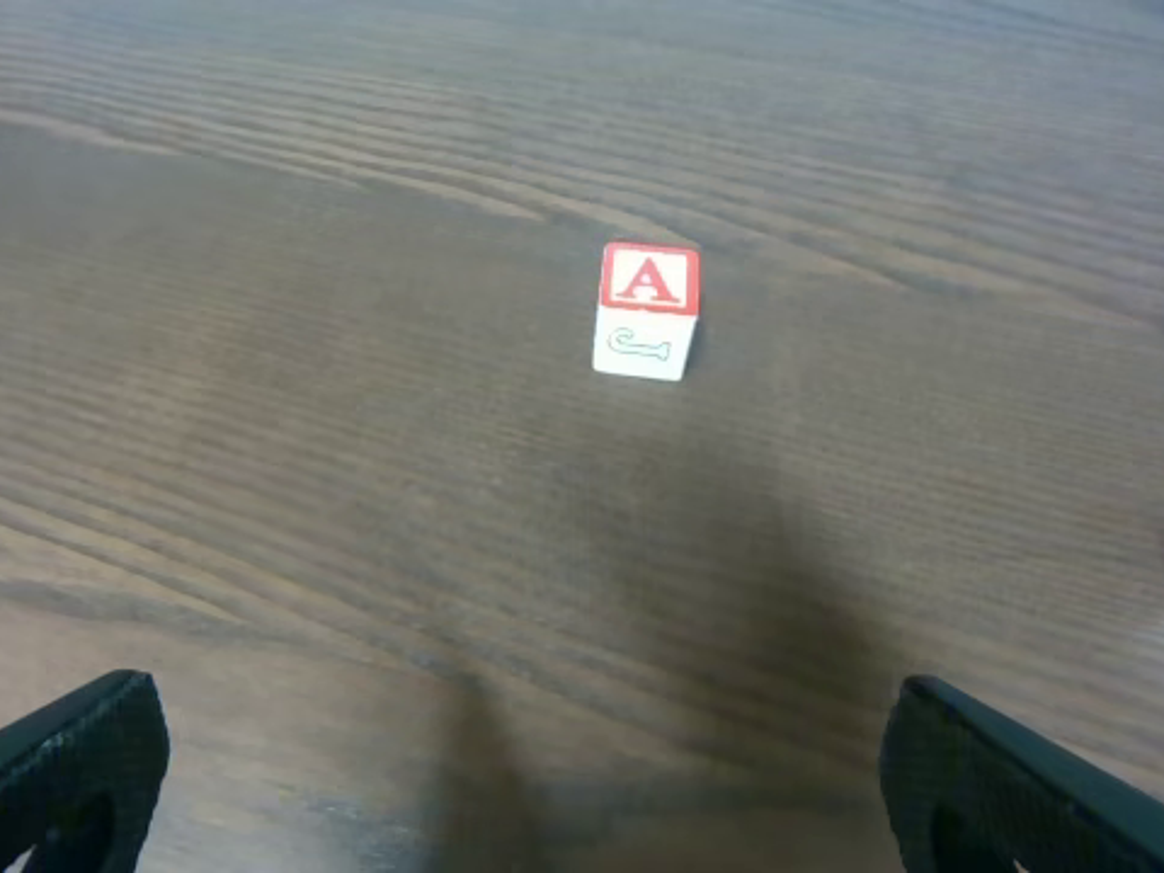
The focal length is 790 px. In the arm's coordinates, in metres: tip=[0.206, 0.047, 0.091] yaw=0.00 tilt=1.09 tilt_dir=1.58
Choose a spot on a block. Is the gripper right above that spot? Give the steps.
Block: at (648, 289)
Going straight down, the gripper lands at: (512, 856)
Offset right in the picture ≈ 0.040 m
Offset up in the picture ≈ 0.150 m
Picture right, in the arm's axes = (cos(yaw), sin(yaw)) = (cos(0.00), sin(0.00)) = (1.000, 0.000)
Picture up, in the arm's axes = (-sin(yaw), cos(yaw)) = (0.000, 1.000)
Move = offset right * picture right + offset up * picture up = 0.040 * (1.000, 0.000) + 0.150 * (0.000, 1.000) = (0.040, 0.150) m
New position = tip + move = (0.206, 0.047) + (0.040, 0.150) = (0.246, 0.197) m
Length of the move = sqrt(0.040^2 + 0.150^2) = 0.155 m
Lined up (within 0.02 m)? 0.155 >= 0.02, so no
